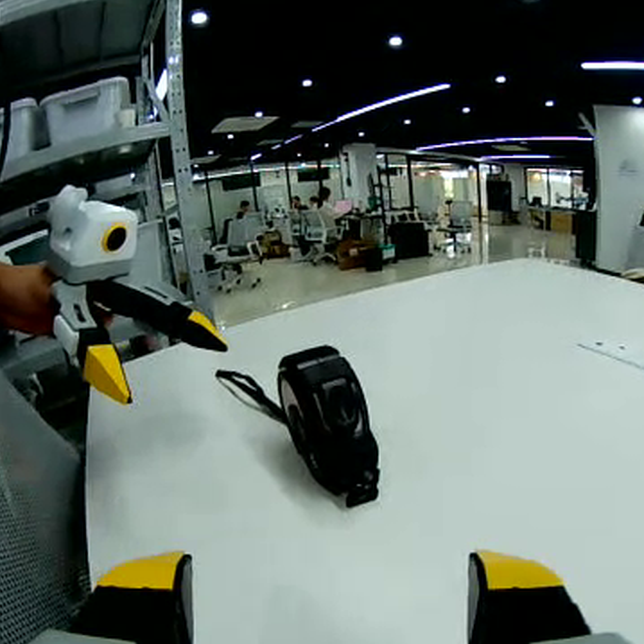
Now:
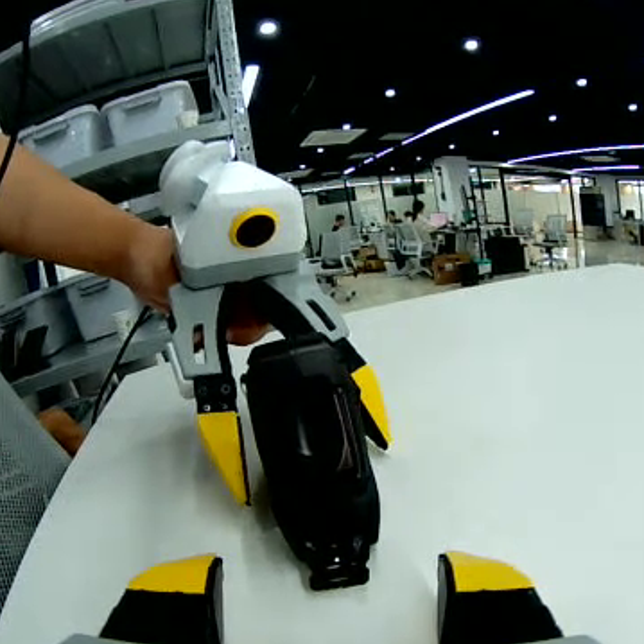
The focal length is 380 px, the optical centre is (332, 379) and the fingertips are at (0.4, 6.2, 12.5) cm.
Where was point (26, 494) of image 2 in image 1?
[48, 489]
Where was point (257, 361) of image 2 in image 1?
[293, 365]
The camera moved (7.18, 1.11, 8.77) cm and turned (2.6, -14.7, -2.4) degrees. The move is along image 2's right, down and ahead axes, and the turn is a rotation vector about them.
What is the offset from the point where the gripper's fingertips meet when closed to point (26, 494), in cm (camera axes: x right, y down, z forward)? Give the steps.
Match in image 1: (48, 489)
Lens distortion: too large to triangulate
Depth ≈ 21.8 cm
Right of the camera ≈ -24.3 cm
Down from the camera ≈ 9.1 cm
Offset = (right, down, depth) − fingertips = (-24.3, 9.1, 21.8) − (0.4, 6.2, 12.5) = (-24.7, 2.9, 9.3) cm
Would closing now pinch that exact spot? no
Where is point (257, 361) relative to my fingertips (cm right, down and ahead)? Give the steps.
Match in image 1: (293, 365)
Lens distortion: small
With the camera's turn undone = (293, 365) rotated by (-2.6, 14.7, 2.4) degrees = (391, 383)
Parallax in x = 391 − 257 = 134 px
Pixels from centre = 391 − 332 = 59 px
Depth = (focal length × move right − pixels from centre × move ahead) ÷ parallax = (380 × 7.18 − 59 × 8.77) ÷ 134 = (2728.4 − 517.43) ÷ 134 = 2210.97 ÷ 134 = 16.5 cm
Right of the camera = (x − centre x) × depth ÷ focal length = (257 − 332) × 16.5 ÷ 380 = -3.3 cm
Down from the camera = (y − centre y) × depth ÷ focal length = (361 − 379) × 16.5 ÷ 380 = -0.8 cm
Offset = (right, down, depth) − fingertips = (-3.3, -0.8, 16.5) − (0.4, 6.2, 12.5) = (-3.7, -7.0, 4.0) cm
Would closing now pinch that exact spot? no
